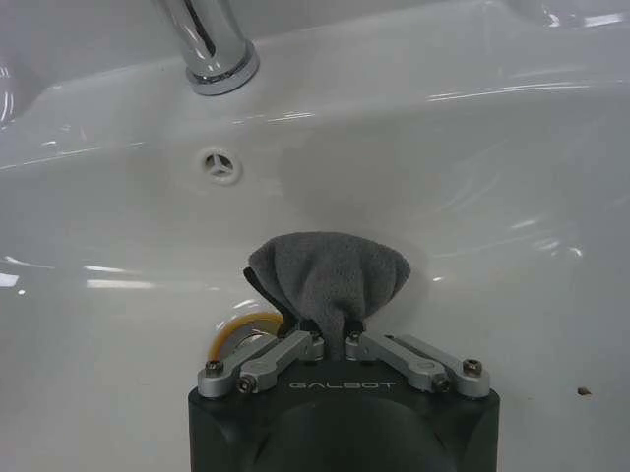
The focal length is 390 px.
(1) For this image, determine the depth of the spot at (x=379, y=116).
Solution: Approximately 8.5 in.
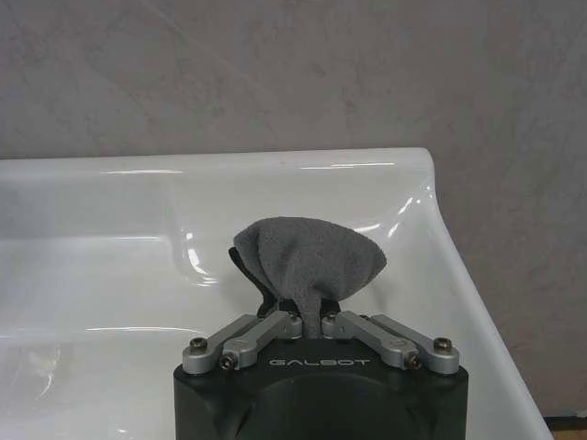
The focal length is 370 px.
(2) For this image, determine the depth of the spot at (x=67, y=129).
Solution: Approximately 11.3 in.
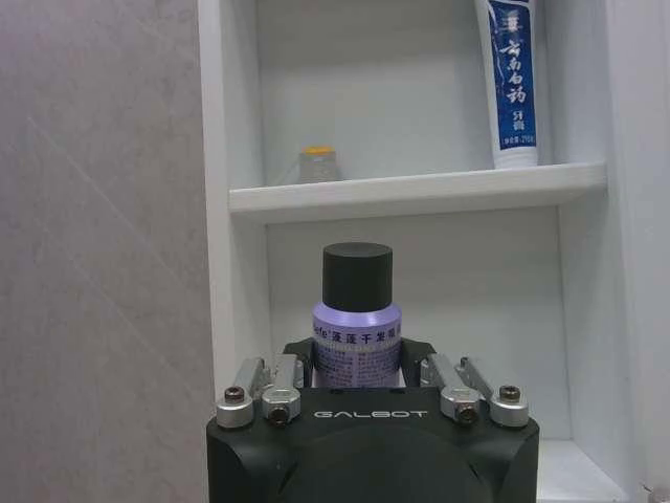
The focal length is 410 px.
(3) For this image, determine the depth of the spot at (x=40, y=80).
Solution: Approximately 17.7 in.
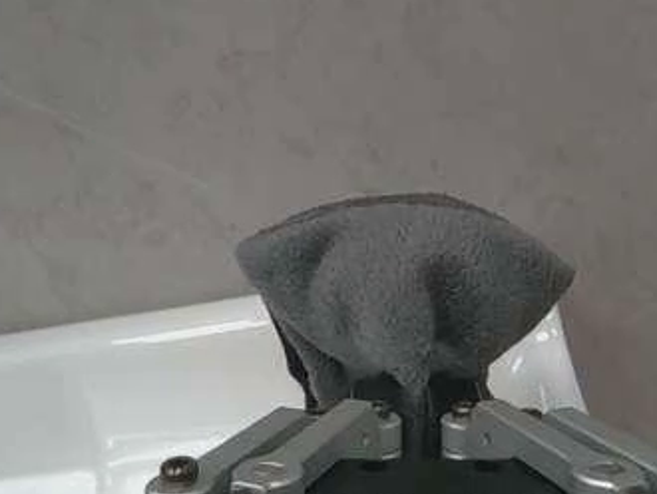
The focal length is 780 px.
(4) For this image, determine the depth of the spot at (x=331, y=48).
Solution: Approximately 12.7 in.
